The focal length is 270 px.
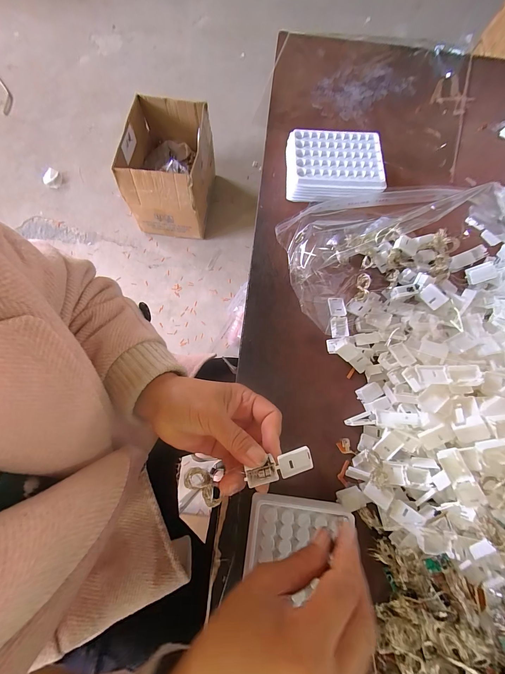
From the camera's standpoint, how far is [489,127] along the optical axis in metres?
0.452

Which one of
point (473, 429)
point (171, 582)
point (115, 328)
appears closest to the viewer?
point (473, 429)

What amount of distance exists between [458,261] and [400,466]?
0.263m

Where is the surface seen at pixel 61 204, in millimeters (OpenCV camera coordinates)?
(-904, -623, 1276)

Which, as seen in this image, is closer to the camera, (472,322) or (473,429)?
(473,429)

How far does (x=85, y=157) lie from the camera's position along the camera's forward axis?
4.374 ft

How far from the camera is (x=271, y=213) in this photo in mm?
388

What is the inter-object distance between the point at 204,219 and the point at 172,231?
0.502ft

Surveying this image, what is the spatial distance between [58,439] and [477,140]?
27.69 inches

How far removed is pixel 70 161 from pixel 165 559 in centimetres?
169.1

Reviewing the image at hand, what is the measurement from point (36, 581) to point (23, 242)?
0.257 meters

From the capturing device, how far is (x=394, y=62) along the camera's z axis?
484 millimetres

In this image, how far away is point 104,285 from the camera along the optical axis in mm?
325

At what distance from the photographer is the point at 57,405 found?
7.98 inches

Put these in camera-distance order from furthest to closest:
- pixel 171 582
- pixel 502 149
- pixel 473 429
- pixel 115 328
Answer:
1. pixel 502 149
2. pixel 171 582
3. pixel 115 328
4. pixel 473 429

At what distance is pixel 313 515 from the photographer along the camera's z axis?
0.260 metres

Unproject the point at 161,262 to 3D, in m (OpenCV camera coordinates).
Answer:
(-0.388, -0.317, 1.151)

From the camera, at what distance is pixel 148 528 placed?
33.8cm

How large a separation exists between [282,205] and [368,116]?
0.240 m

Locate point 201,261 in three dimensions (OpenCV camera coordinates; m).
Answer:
(-0.219, -0.326, 1.164)

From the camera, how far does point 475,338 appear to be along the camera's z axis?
0.291m

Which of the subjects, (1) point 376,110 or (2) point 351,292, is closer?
(2) point 351,292

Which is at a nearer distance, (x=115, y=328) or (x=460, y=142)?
(x=115, y=328)
